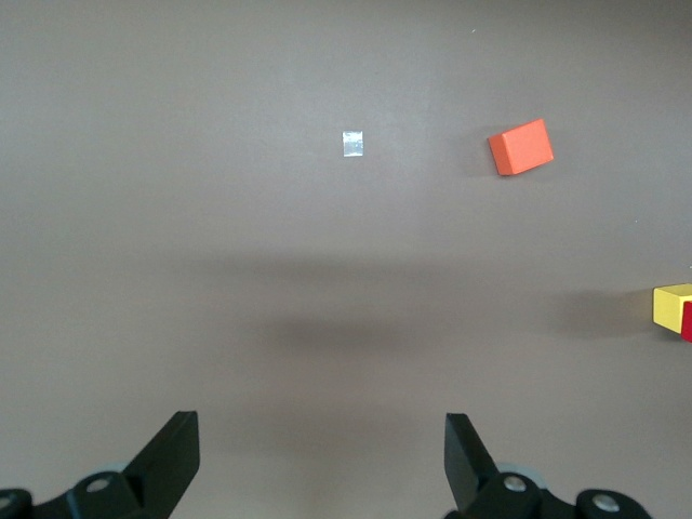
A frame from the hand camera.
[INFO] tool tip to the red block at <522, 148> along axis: 32.8 cm
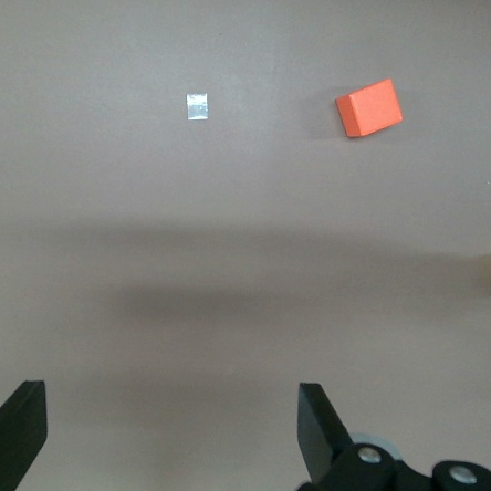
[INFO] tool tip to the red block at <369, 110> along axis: 32.7 cm
